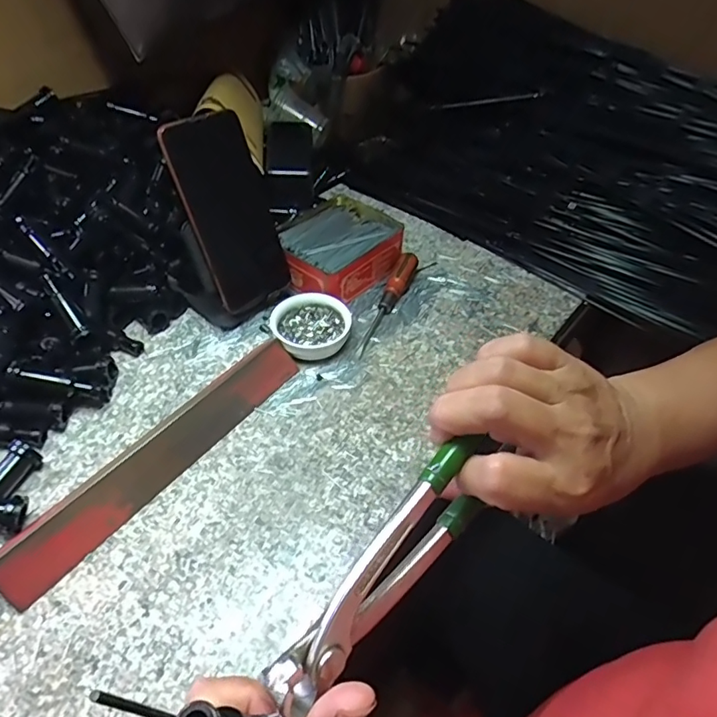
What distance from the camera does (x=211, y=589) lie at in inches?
13.48

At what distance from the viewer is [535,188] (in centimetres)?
64.0

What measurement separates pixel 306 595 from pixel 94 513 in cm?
15.7

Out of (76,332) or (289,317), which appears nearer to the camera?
(76,332)

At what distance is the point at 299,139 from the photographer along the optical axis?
0.676 metres

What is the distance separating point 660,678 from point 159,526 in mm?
317

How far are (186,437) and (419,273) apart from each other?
0.316 metres

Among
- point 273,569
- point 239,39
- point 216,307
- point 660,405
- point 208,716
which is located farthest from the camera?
point 239,39

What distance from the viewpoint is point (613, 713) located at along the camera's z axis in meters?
0.285

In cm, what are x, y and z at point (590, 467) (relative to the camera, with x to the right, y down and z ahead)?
(10.2, 4.8, 23.0)

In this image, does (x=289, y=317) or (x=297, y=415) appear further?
(x=289, y=317)

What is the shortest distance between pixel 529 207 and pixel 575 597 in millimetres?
428

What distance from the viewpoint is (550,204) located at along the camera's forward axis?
0.625 meters

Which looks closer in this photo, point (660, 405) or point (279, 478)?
point (660, 405)

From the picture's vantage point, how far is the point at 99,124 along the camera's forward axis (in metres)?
0.600

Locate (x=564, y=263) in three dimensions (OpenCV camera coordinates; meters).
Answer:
(0.235, -0.108, 0.598)

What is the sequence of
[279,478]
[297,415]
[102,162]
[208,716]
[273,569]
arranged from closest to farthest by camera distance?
[208,716]
[273,569]
[279,478]
[297,415]
[102,162]

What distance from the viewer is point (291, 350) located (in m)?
0.475

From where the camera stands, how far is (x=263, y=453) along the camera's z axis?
0.417 m

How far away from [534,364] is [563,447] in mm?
39

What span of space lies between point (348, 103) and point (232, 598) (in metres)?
0.704

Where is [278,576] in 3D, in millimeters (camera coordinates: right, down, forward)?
(-53, 145, 349)

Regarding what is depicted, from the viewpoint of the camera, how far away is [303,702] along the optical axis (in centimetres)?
20.4
